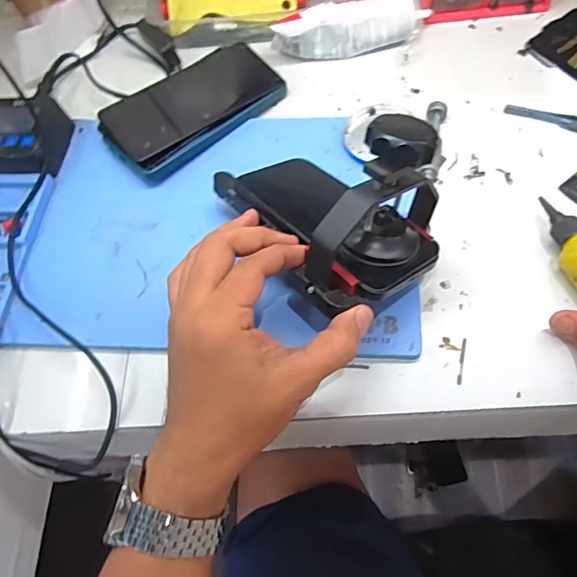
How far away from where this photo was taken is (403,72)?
445 mm

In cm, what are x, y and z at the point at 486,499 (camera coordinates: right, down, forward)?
(40.4, 43.0, 93.7)

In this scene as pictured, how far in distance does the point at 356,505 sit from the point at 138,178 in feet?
1.212

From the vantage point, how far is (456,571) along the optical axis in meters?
0.484

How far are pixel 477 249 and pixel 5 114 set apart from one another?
42.2cm

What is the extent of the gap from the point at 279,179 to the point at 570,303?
29.8cm

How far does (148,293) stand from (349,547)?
296mm

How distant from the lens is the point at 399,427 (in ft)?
1.354

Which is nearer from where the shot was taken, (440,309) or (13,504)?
(440,309)

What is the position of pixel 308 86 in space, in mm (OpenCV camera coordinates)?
(20, -194, 458)

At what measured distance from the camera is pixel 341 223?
0.267m

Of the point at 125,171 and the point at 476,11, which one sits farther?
the point at 476,11

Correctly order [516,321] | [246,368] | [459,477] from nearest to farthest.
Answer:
[246,368], [516,321], [459,477]

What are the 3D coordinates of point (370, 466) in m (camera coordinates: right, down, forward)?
(0.177, 0.381, 1.003)

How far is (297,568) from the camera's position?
0.424 m

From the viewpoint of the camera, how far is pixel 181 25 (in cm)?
49.0

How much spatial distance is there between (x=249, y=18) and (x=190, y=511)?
44.7 centimetres

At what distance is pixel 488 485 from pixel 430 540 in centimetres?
49.6

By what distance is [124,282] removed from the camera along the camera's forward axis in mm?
373

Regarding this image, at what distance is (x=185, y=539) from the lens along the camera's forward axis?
0.259m

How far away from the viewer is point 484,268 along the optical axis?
347mm

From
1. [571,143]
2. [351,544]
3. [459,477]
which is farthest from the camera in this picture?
[459,477]

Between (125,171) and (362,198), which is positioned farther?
(125,171)
